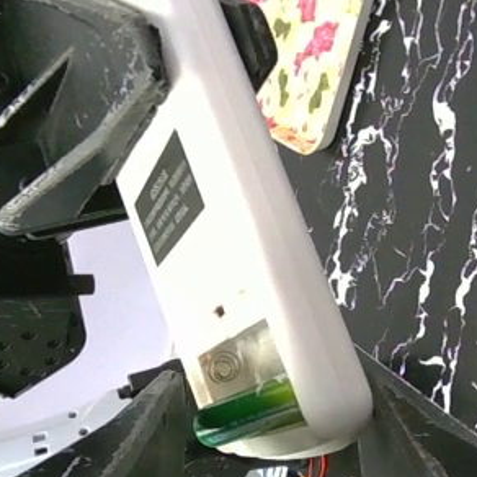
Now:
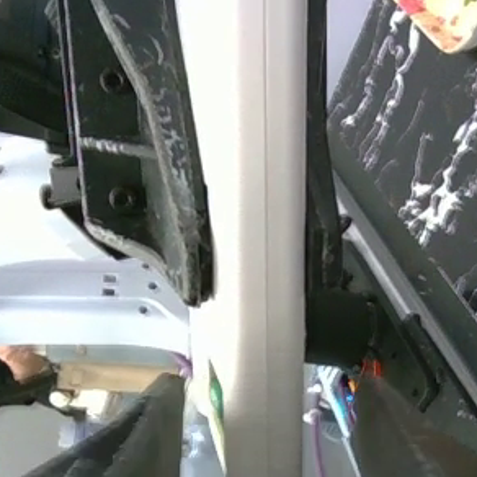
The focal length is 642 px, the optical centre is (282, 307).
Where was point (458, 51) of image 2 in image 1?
[315, 151]
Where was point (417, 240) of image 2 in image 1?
hidden
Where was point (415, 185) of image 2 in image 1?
hidden
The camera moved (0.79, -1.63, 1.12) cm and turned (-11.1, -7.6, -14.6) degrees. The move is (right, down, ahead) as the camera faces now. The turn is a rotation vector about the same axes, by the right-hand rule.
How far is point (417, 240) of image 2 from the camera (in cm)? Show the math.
In image 1: hidden, so can't triangulate
Estimated depth ≈ 49.8 cm
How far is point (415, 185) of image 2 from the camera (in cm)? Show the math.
In image 1: hidden, so can't triangulate
Estimated depth ≈ 51.1 cm
